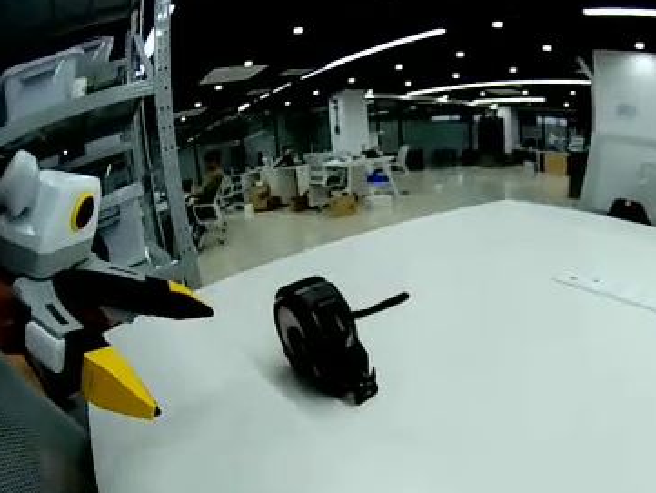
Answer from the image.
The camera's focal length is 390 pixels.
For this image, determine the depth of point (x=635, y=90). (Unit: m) I'd estimate 3.590 m.
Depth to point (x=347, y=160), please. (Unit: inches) That's 201.5 in.
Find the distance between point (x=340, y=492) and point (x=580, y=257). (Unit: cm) Just about 55.8 cm.
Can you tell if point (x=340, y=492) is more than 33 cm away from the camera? No
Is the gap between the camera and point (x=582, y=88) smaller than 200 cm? No
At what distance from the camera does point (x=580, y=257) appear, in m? Estimated at 0.544 m.
